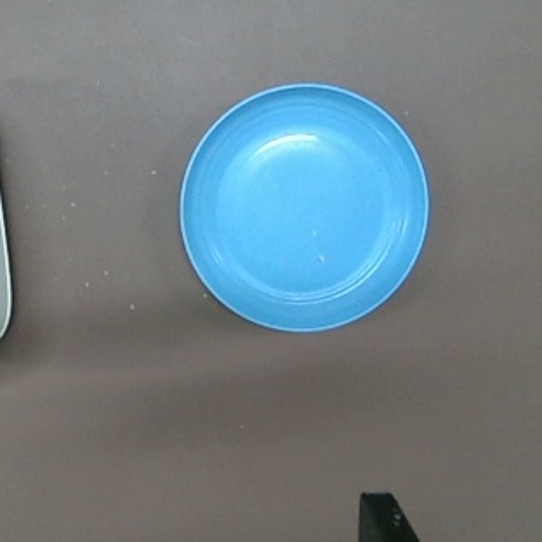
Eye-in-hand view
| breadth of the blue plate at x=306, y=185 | 19.9 cm. |
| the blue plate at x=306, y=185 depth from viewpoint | 55.3 cm. |
